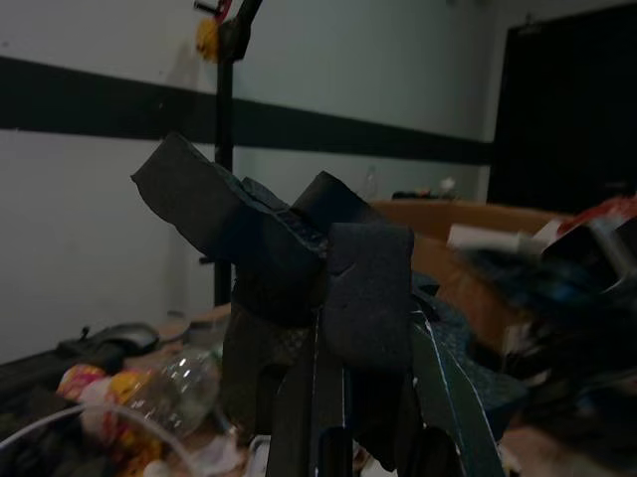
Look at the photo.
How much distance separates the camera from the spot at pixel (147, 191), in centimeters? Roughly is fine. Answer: 10 centimetres
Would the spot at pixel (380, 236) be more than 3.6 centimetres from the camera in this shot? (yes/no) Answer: yes
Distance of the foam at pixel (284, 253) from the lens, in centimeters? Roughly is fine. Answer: 10 centimetres
